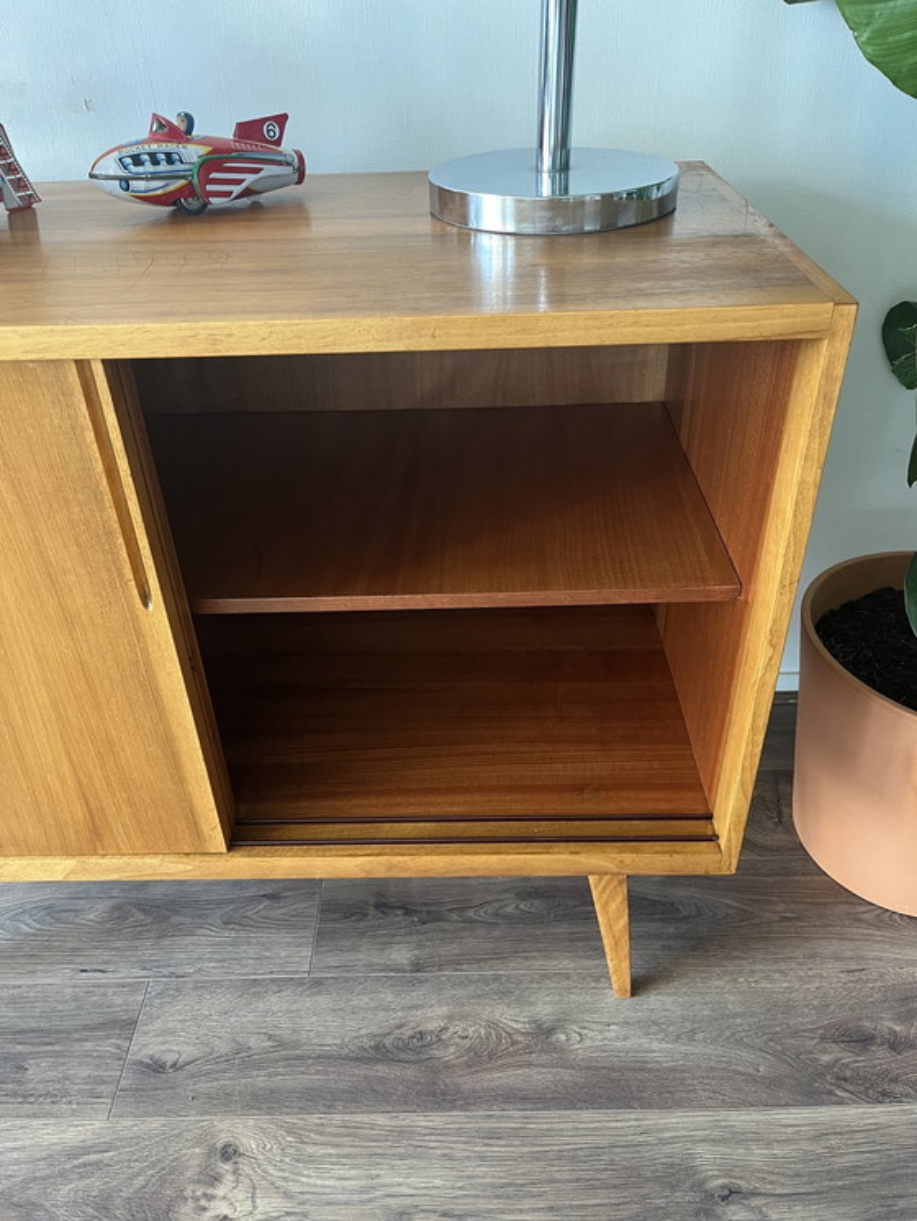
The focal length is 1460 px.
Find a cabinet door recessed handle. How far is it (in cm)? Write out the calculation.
Position in the image: (113, 482)
Edges: (84, 364), (149, 609)
Apparent span = sqrt((149 - 84)**2 + (609 - 364)**2) = 253 px
True span ~ 19.4 cm
Depth = focal length * true span / apparent span = 1460 * 19.4 / 253 = 112.0 cm
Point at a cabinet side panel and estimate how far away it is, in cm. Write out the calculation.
Position in the image: (762, 537)
Edges: (727, 856), (772, 346)
Apparent span = sqrt((772 - 727)**2 + (856 - 346)**2) = 512 px
True span ~ 42.8 cm
Depth = focal length * true span / apparent span = 1460 * 42.8 / 512 = 122.0 cm
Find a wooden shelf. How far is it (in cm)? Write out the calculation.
Position in the image: (438, 511)
Edges: (167, 501), (713, 521)
Apparent span = sqrt((713 - 167)**2 + (521 - 501)**2) = 546 px
True span ~ 49.8 cm
Depth = focal length * true span / apparent span = 1460 * 49.8 / 546 = 133.2 cm
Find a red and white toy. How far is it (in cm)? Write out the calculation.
Position in the image: (200, 164)
Edges: (89, 174), (302, 156)
Apparent span = sqrt((302 - 89)**2 + (174 - 156)**2) = 214 px
True span ~ 18.8 cm
Depth = focal length * true span / apparent span = 1460 * 18.8 / 214 = 128.3 cm
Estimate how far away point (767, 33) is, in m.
1.417
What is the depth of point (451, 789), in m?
1.374
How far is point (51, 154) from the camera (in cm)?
146.6
